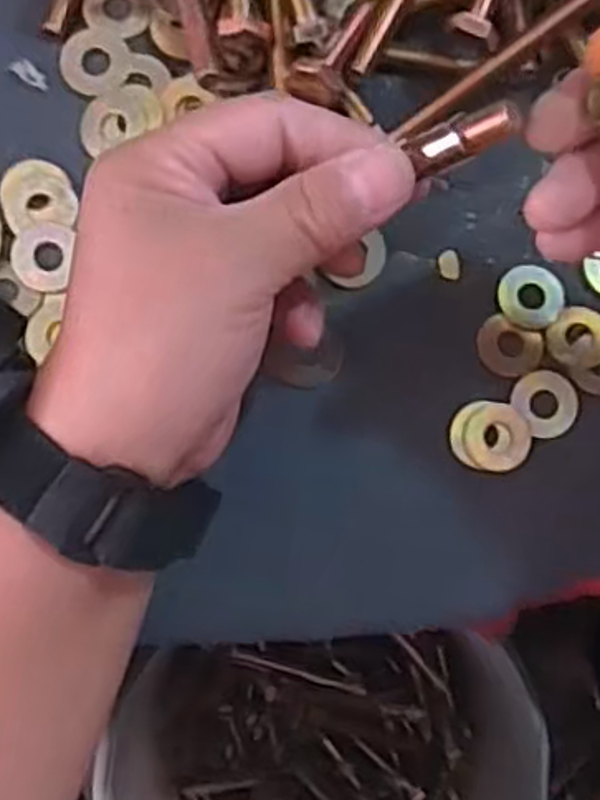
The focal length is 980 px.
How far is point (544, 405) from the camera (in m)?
0.351
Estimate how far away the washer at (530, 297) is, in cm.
36.1
